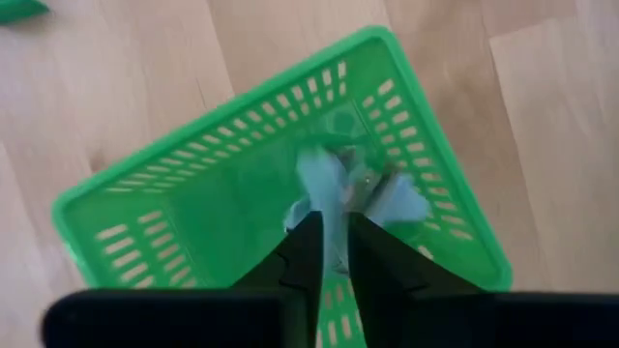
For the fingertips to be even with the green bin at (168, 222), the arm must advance 59 millimeters.
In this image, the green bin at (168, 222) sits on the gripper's left.
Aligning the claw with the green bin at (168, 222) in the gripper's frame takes 89 millimeters left and 31 millimeters down.
